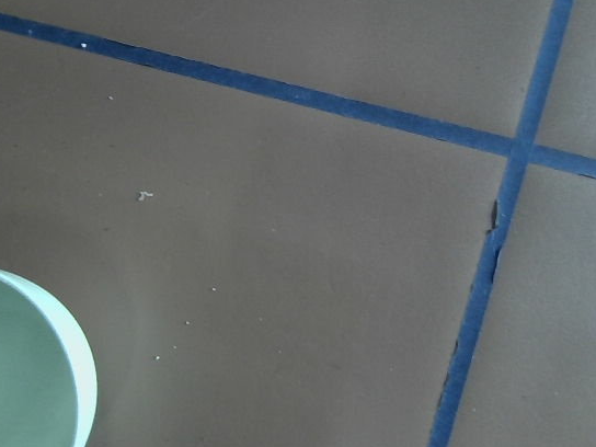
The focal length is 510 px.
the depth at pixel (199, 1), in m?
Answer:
0.287 metres
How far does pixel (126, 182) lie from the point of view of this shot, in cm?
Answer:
29.0 centimetres
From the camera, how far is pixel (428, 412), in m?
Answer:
0.272 metres
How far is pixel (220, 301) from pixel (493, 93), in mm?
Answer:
186 millimetres
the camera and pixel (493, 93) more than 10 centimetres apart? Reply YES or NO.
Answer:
YES
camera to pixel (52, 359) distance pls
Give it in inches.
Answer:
11.2 inches
